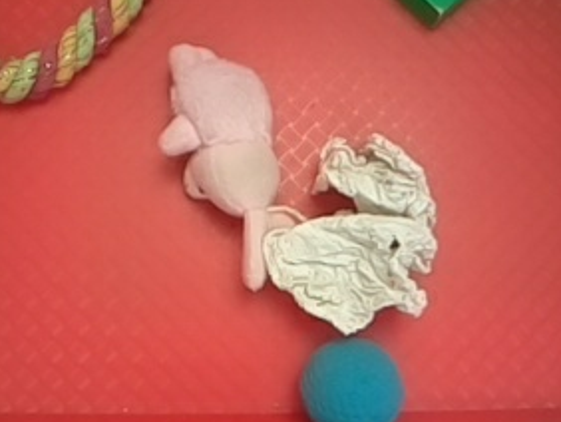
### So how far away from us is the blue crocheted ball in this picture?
25.6 cm

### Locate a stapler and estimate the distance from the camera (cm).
Not found

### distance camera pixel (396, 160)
27.6 cm

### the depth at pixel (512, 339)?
29.1 cm

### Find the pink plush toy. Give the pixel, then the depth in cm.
(225, 140), 27.6 cm

